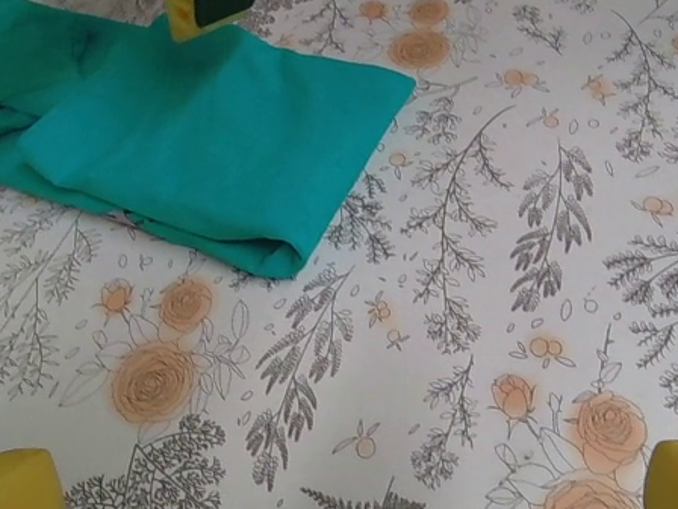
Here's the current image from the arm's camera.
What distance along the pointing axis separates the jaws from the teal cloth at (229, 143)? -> ~10.4 in
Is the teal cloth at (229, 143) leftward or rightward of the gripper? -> Left
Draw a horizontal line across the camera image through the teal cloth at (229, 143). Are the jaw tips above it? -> No
